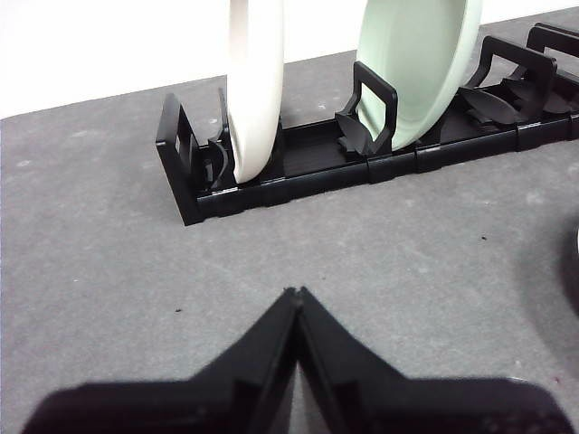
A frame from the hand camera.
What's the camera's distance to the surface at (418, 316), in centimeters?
About 24.9 centimetres
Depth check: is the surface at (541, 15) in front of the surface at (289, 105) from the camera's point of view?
No
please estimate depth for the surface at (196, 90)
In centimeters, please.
About 65.4 centimetres
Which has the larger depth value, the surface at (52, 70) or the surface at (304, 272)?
The surface at (52, 70)
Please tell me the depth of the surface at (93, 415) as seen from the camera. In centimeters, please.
About 5.2 centimetres
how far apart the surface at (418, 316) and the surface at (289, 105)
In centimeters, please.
About 38.0 centimetres
